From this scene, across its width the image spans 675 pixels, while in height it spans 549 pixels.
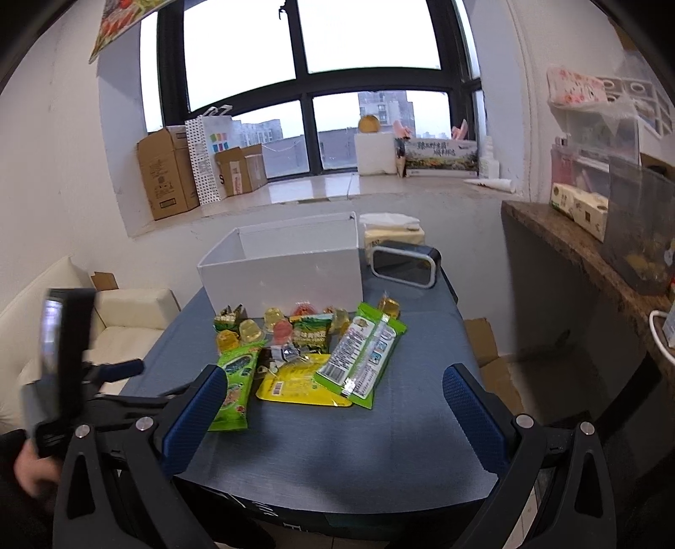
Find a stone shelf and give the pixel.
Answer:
[581, 249]

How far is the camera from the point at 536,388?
31.60 inches

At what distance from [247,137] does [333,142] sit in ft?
1.458

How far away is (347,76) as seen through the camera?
87.2cm

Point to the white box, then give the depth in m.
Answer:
(283, 269), 0.408 m

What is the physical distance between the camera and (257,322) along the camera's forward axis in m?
0.455

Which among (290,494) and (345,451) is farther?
(345,451)

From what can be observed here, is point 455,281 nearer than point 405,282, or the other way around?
point 405,282

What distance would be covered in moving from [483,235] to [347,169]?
735 mm

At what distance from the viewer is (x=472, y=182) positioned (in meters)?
0.748

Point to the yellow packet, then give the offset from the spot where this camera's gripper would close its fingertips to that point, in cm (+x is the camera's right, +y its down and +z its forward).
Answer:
(294,384), offset (-4.9, 8.1, 18.3)

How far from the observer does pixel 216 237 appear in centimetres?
78.4

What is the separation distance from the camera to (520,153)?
1.791ft

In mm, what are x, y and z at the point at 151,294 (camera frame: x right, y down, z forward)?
(-749, 8, 882)

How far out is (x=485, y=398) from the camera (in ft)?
0.254

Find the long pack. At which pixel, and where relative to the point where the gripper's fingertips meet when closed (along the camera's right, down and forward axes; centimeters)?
(362, 355), offset (3.6, 4.4, 19.3)

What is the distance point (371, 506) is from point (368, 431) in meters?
0.089

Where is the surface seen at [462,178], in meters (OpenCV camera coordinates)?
(0.500, -0.438, 0.842)

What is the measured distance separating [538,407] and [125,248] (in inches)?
72.91

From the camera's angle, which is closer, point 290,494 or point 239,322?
point 290,494

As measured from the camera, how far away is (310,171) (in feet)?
3.844
